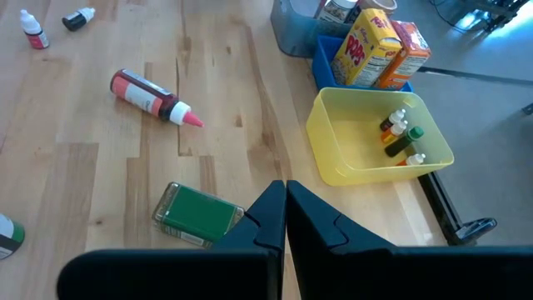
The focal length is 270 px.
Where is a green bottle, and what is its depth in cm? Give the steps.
Position in the image: (395, 148)
Endpoints: (387, 153), (421, 128)
Apparent size = √((421 - 387)² + (153 - 128)²) = 42 px
Actual size ≈ 6.4 cm
Depth = focal length × actual size / apparent size = 270 × 6.4 / 42 = 41.1 cm
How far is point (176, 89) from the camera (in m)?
0.381
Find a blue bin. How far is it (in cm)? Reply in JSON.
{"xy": [328, 44], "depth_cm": 45.4}
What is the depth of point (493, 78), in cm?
209.5
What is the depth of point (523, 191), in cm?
152.4
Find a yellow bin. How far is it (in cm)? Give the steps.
Position in the image: (351, 111)
Endpoints: (310, 139), (437, 126)
Apparent size = √((437 - 310)² + (139 - 126)²) = 128 px
Actual size ≈ 18.9 cm
Depth = focal length × actual size / apparent size = 270 × 18.9 / 128 = 39.9 cm
